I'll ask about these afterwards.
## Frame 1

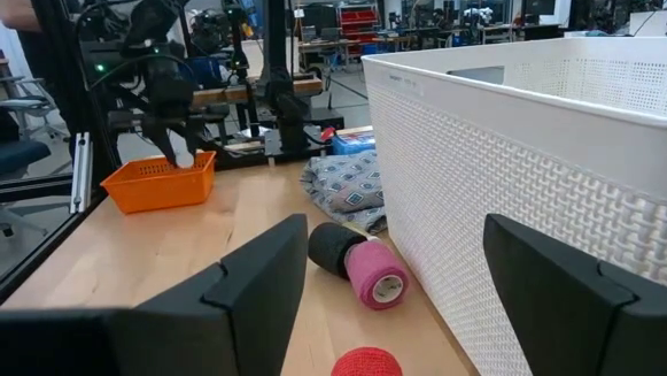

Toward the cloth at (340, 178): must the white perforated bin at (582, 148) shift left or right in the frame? left
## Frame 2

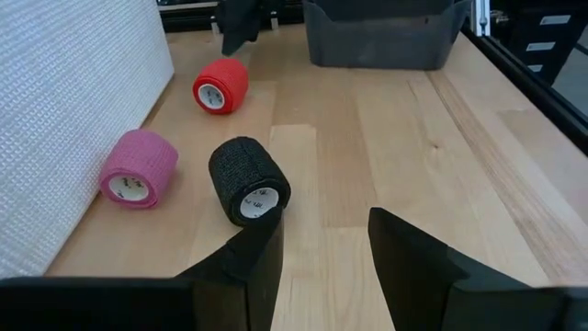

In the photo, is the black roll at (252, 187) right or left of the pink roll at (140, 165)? right
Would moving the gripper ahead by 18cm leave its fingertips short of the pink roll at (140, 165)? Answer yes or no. no
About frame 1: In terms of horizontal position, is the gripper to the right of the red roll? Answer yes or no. yes
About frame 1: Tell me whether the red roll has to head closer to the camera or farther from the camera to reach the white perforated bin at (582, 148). closer
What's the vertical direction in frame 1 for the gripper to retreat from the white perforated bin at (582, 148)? down
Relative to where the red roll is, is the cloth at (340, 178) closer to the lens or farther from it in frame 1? farther
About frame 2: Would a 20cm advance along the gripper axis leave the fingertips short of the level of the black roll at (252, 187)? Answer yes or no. no
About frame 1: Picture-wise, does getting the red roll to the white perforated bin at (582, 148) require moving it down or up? up
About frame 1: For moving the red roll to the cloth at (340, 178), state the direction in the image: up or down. up
